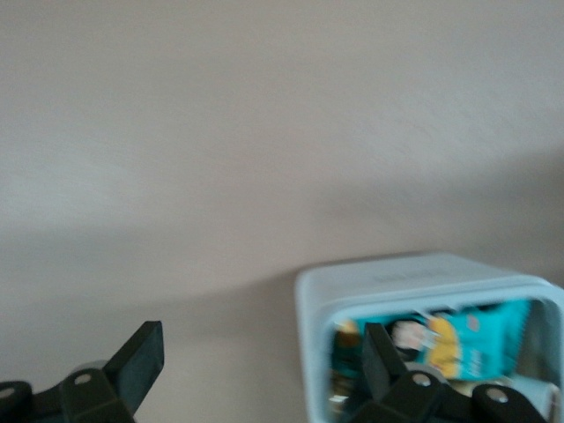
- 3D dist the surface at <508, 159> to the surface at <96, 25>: 367 mm.
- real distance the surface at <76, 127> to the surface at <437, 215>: 317 mm.
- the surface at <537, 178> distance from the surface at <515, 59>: 106 mm.
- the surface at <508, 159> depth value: 299 mm.
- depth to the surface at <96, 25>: 275 mm.
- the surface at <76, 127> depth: 281 mm.
